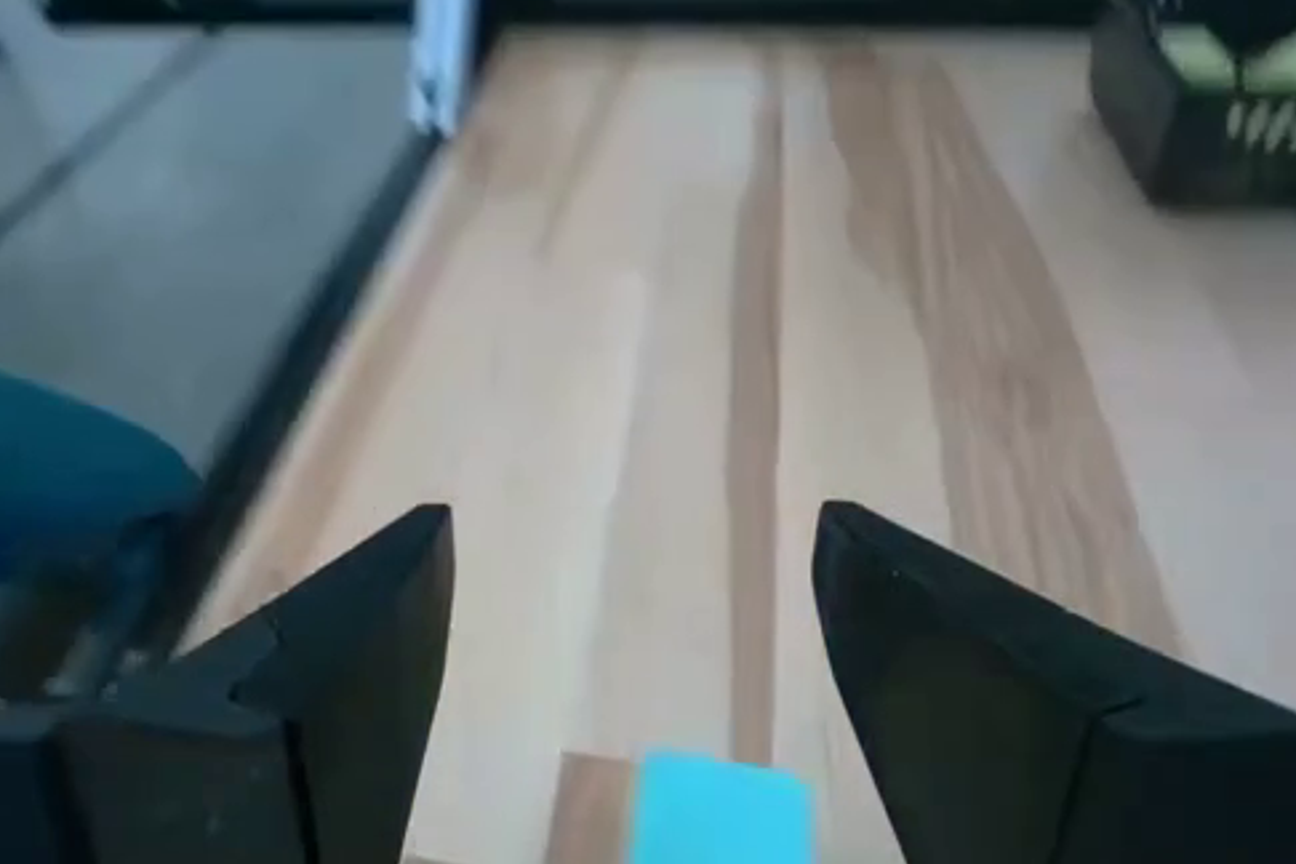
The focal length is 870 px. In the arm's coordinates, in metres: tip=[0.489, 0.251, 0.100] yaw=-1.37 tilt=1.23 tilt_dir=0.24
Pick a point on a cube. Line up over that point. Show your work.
Cube: at (718, 812)
Going straight down, the gripper lands at: (656, 763)
Error right in the picture ≈ 0.010 m
Error up in the picture ≈ -0.008 m
Picture right, in the arm's axes = (cos(yaw), sin(yaw)) = (cos(-1.37), sin(-1.37)) = (0.199, -0.980)
Picture up, in the arm's axes = (-sin(yaw), cos(yaw)) = (0.980, 0.199)
Move = error right × picture right + error up × picture up = 0.010 × (0.199, -0.980) + (-0.008) × (0.980, 0.199) = (-0.006, -0.011) m
New position = tip + move = (0.489, 0.251) + (-0.006, -0.011) = (0.483, 0.240) m
Length of the move = √((-0.006)² + (-0.011)²) = 0.013 m
Already lined up (within 0.02 m)? 0.013 < 0.02, so yes
